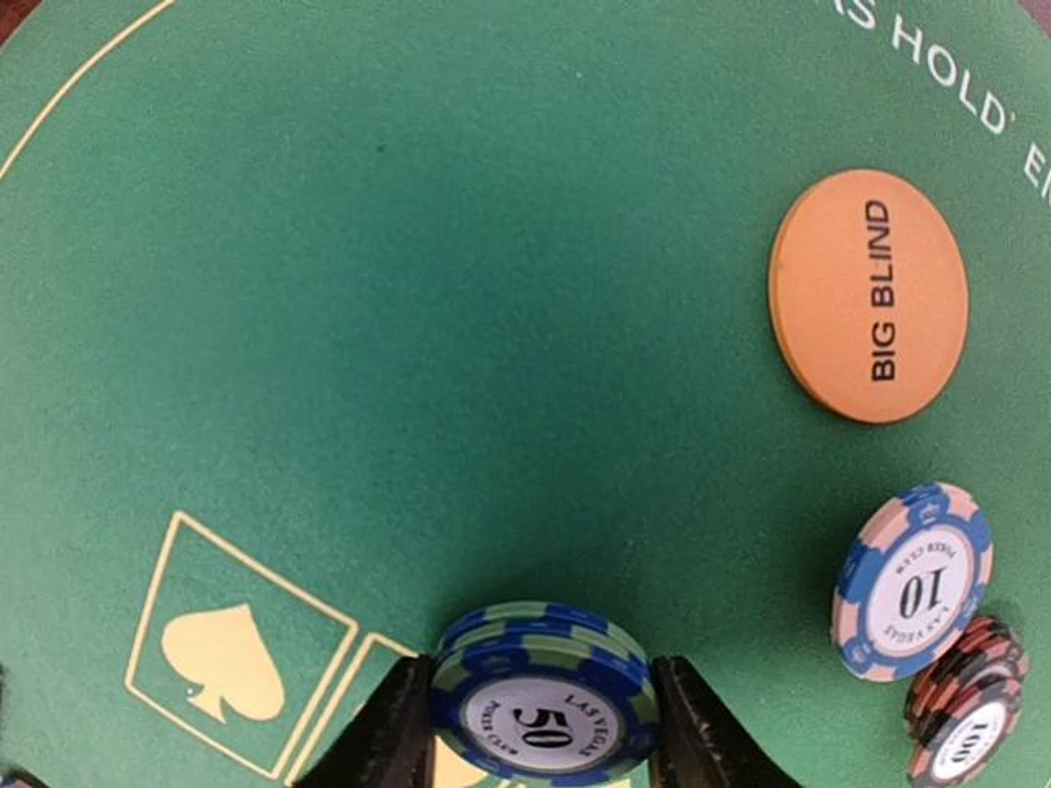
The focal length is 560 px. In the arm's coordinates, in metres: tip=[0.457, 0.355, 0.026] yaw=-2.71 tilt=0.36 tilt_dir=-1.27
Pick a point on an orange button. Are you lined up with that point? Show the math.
Orange button: at (871, 299)
Going straight down, the gripper lands at: (542, 688)
Error right in the picture ≈ 0.063 m
Error up in the picture ≈ 0.071 m
Picture right, in the arm's axes = (cos(yaw), sin(yaw)) = (cos(-2.71), sin(-2.71)) = (-0.908, -0.418)
Picture up, in the arm's axes = (-sin(yaw), cos(yaw)) = (0.418, -0.908)
Move = error right × picture right + error up × picture up = 0.063 × (-0.908, -0.418) + 0.071 × (0.418, -0.908) = (-0.028, -0.091) m
Goal = tip + move = (0.457, 0.355) + (-0.028, -0.091) = (0.429, 0.264) m
Length of the move = √((-0.028)² + (-0.091)²) = 0.095 m
Lined up (within 0.02 m)? 0.095 ≥ 0.02, so no
